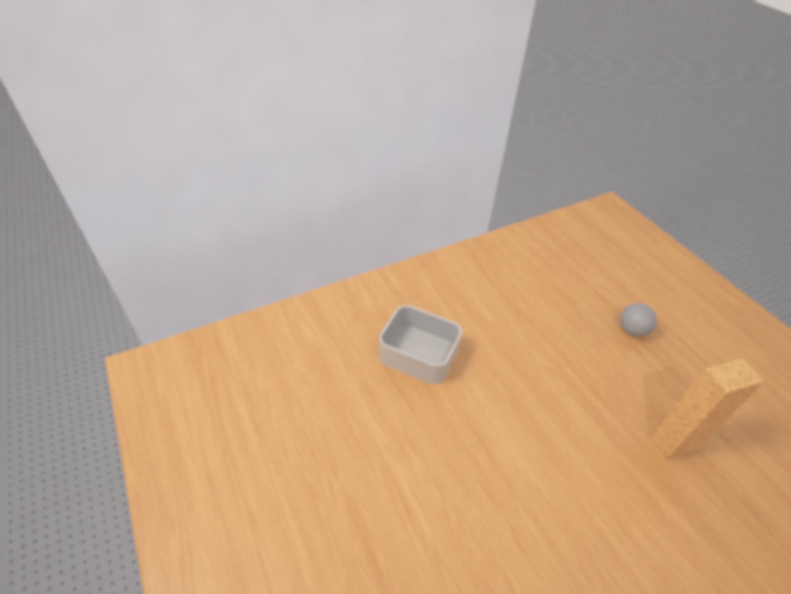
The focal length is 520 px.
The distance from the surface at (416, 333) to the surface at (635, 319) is 25 cm.
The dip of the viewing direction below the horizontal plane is 47°.
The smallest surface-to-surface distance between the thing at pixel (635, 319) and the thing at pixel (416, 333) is 19 cm.
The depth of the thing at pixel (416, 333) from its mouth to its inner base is 3 cm.
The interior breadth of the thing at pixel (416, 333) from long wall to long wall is 6 cm.
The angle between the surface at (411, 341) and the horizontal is 0°.
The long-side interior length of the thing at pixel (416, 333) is 7 cm.
